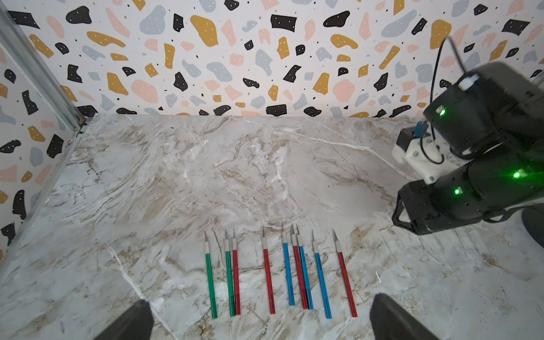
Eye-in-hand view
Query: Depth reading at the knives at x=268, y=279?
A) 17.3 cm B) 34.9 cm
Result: B) 34.9 cm
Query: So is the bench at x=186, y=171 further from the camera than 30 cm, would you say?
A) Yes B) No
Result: A) Yes
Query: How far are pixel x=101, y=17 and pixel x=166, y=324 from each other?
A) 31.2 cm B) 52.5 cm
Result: B) 52.5 cm
